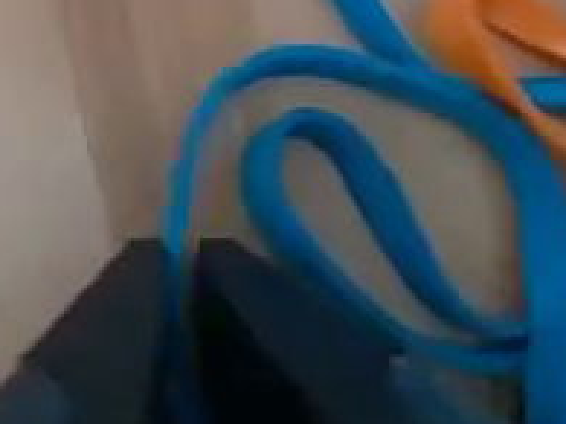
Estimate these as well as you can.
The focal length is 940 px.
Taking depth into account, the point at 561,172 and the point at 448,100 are 16 millimeters apart.
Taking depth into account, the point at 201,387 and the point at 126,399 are 40 millimeters apart.
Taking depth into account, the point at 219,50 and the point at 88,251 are 29 millimeters apart.
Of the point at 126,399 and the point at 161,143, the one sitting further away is the point at 161,143.
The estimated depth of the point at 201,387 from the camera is 108 millimeters.
